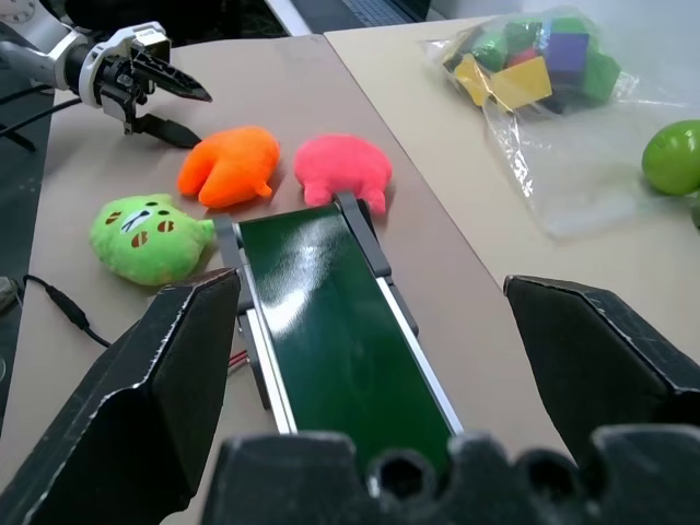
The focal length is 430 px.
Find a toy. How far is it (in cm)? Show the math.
Pixel: (230, 166)
Edges: (177, 181), (279, 156)
Size in the image = sqrt((279 - 177)**2 + (181 - 156)**2) = 105 px
Physical size ~ 10.4 cm
Depth = focal length * physical size / size in the image = 430 * 10.4 / 105 = 42.6 cm
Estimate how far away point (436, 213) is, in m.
0.440
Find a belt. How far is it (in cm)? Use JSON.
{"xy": [328, 328], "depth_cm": 28.7}
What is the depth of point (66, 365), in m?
0.309
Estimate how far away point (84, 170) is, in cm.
44.8
